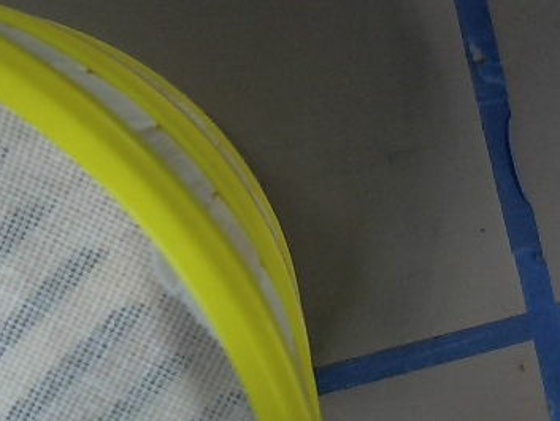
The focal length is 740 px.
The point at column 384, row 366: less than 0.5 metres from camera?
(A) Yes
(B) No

(A) Yes

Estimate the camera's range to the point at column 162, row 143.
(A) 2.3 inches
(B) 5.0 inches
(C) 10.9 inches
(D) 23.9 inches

(B) 5.0 inches

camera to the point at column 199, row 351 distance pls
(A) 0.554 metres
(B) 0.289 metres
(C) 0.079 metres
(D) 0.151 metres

(D) 0.151 metres

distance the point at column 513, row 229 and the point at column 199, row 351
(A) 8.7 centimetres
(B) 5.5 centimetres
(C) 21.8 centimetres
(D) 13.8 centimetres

(D) 13.8 centimetres

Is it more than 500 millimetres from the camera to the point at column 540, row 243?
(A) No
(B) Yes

(A) No

